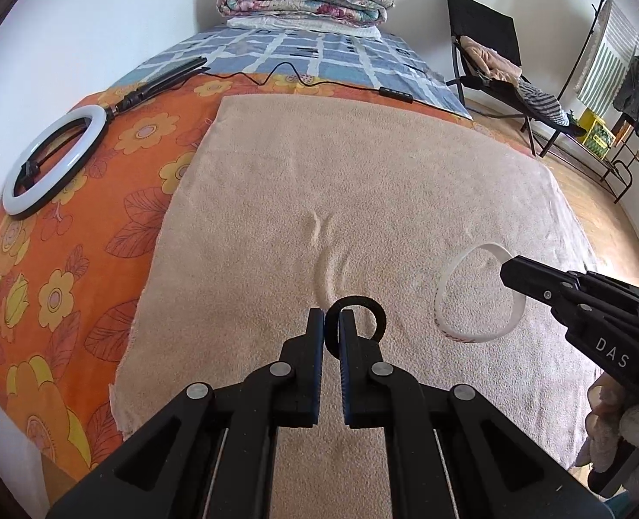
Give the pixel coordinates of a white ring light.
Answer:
[52, 158]

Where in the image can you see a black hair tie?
(371, 307)

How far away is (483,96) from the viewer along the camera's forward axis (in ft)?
4.351

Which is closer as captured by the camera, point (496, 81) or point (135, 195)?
point (135, 195)

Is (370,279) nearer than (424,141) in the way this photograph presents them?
Yes

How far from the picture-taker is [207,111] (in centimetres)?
32.6

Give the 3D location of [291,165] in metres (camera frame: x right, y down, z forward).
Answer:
(-0.029, -0.097, 0.264)

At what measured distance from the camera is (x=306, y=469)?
13.2cm

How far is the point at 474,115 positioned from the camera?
1244 mm

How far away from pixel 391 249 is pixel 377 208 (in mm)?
47

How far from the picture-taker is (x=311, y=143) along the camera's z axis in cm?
28.7

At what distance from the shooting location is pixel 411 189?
27.2cm

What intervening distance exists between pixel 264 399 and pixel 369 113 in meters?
0.374

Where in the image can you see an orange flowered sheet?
(69, 245)

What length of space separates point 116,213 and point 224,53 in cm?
62.0

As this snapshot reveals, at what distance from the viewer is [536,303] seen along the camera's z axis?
21.8 cm

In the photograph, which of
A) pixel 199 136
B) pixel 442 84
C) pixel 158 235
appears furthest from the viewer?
pixel 442 84

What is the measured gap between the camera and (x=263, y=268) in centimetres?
20.2

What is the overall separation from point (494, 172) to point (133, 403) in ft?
1.637

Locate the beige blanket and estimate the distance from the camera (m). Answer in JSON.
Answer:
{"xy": [371, 184], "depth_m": 0.265}

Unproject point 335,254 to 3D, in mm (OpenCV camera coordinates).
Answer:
(13, -4, 216)
